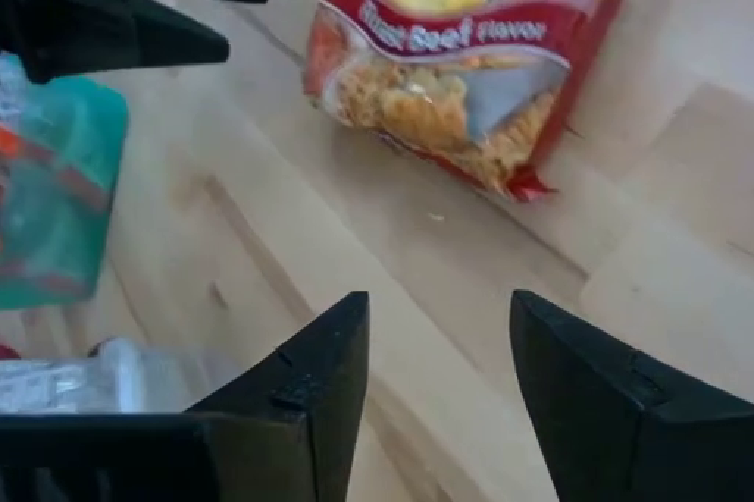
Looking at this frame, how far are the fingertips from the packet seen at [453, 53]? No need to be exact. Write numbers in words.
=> ten centimetres
